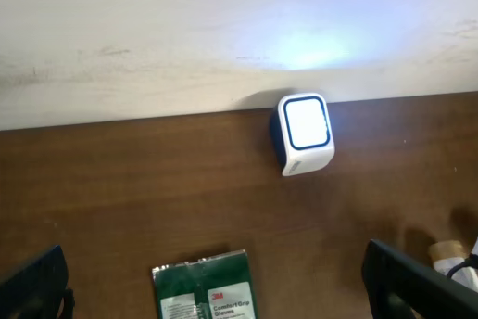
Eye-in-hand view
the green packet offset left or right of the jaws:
Left: 2.0 centimeters
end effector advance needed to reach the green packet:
23.6 centimeters
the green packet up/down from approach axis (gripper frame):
Down: 29.6 centimeters
